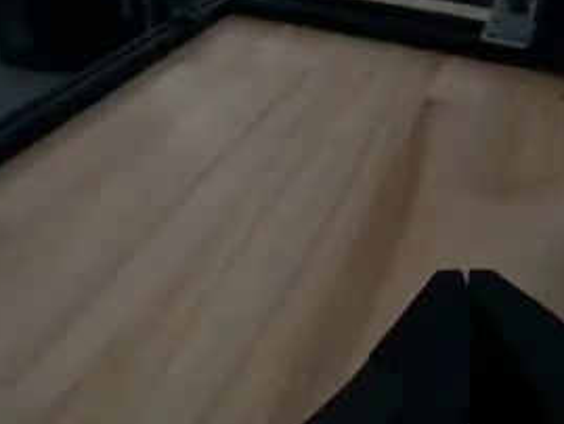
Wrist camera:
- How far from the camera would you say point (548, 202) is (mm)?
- About 471 mm.
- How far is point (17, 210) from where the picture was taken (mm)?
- About 457 mm.
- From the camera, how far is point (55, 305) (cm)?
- About 38.5 cm.
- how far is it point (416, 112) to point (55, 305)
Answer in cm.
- About 33.7 cm.
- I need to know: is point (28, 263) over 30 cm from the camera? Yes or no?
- Yes.
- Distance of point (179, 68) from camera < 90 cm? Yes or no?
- Yes.
